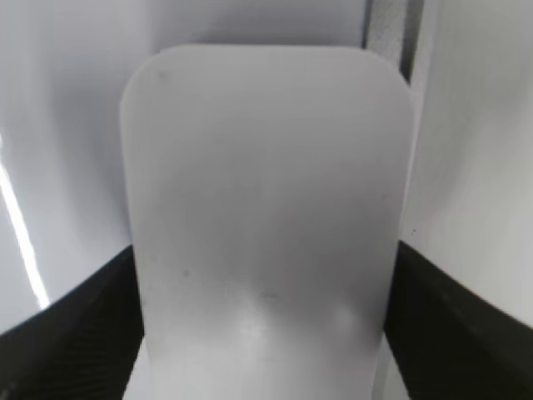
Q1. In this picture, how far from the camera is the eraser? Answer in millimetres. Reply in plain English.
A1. About 94 mm.

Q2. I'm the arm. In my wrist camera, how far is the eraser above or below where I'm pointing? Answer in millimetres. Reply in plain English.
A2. The eraser is 28 mm up.

